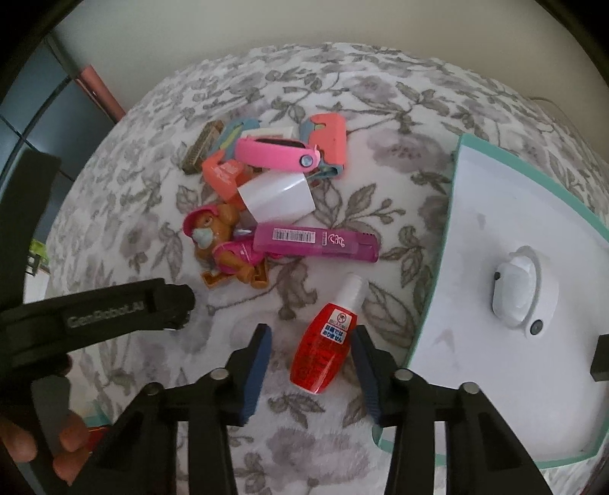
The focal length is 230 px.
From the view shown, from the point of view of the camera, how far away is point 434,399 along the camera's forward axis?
6.1 cm

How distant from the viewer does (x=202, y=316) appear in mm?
164

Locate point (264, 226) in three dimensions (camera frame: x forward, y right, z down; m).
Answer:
(0.145, -0.028, -0.026)

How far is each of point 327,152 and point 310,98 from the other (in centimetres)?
12.5

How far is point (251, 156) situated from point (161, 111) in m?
0.42

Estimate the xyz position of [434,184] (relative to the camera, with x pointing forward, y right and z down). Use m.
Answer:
(0.161, 0.102, -0.068)

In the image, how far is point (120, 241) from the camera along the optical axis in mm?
217

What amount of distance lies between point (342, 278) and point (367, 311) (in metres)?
0.03

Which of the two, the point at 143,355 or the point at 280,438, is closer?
the point at 280,438

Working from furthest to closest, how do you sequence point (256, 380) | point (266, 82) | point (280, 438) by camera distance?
point (266, 82)
point (280, 438)
point (256, 380)

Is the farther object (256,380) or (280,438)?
(280,438)

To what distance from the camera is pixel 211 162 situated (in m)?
0.19

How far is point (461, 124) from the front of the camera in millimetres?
175

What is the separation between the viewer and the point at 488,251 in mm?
133

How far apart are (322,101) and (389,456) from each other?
1.090 ft

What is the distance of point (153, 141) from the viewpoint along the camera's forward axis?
0.28 metres

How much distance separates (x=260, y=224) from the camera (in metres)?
0.15

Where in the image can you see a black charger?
(601, 355)

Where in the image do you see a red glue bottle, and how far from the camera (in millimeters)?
(324, 342), 124 millimeters
